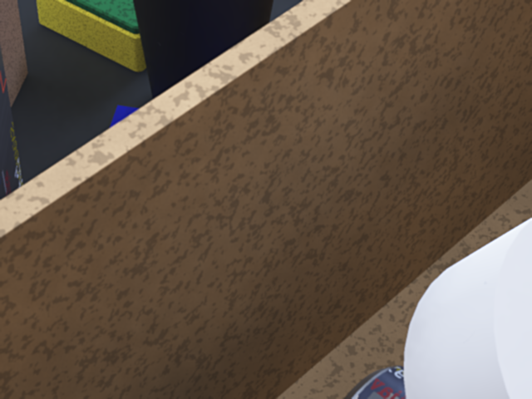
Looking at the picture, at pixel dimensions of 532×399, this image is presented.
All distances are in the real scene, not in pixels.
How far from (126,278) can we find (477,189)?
0.805 feet

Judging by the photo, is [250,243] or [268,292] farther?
[268,292]

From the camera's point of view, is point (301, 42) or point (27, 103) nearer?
point (301, 42)

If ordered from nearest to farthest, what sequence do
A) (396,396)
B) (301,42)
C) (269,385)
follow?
1. (301,42)
2. (396,396)
3. (269,385)

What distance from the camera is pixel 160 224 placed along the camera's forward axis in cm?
41.6

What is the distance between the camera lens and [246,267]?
48.1 centimetres

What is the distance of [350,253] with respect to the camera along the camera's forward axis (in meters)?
0.55

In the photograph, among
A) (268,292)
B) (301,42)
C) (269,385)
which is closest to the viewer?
(301,42)

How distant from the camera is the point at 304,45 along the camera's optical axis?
419mm

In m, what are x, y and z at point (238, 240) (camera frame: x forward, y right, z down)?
(0.464, -0.010, 0.015)

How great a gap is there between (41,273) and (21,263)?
1.2 centimetres

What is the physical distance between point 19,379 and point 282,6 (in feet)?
1.29

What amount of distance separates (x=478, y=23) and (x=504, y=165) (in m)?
0.13

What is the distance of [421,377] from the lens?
15.88 inches

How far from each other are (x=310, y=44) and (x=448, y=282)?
0.09 m

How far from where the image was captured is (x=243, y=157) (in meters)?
0.43

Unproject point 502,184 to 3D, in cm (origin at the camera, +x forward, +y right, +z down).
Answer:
(63.9, 11.5, -0.7)

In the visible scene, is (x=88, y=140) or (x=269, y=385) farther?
(x=88, y=140)

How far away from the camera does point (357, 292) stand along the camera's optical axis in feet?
1.90

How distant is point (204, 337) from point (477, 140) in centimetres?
16.8

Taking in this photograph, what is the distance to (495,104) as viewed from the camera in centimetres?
57.2

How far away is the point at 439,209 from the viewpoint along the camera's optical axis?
59.4 cm

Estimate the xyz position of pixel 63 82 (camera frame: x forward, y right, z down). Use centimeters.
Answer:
(70.7, -10.9, -6.3)
